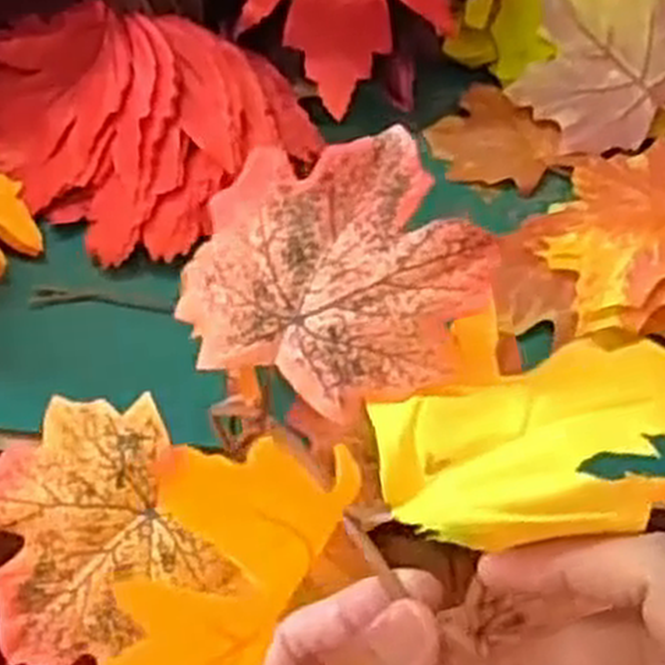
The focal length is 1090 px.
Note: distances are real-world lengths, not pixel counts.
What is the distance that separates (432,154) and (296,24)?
0.281 feet

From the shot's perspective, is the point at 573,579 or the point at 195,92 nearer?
the point at 573,579

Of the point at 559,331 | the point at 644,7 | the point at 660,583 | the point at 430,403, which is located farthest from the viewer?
the point at 644,7

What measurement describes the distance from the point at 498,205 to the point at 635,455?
0.767 ft

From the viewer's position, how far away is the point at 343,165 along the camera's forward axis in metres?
0.304

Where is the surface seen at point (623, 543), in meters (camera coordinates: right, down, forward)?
(0.066, 0.047, 0.255)

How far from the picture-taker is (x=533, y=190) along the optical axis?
18.92 inches

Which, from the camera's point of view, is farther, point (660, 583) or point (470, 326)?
point (470, 326)

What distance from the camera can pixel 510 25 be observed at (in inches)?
20.01

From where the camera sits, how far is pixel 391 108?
0.498 meters

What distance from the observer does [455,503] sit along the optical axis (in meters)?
0.265

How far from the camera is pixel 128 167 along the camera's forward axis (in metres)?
0.453

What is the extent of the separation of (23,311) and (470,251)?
234 mm

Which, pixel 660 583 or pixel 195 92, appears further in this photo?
pixel 195 92

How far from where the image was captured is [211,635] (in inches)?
8.68

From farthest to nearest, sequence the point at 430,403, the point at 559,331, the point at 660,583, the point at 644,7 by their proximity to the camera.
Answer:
the point at 644,7 > the point at 559,331 > the point at 430,403 > the point at 660,583

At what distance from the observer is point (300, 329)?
0.295 metres

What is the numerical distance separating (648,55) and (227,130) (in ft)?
0.638

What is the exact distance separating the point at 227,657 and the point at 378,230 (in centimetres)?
11.7

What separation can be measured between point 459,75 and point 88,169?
0.614 ft

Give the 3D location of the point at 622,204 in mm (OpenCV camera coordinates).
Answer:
(121, -54, 459)

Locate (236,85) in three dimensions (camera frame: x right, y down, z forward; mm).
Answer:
(-42, -108, 469)

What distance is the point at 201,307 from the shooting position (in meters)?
0.310
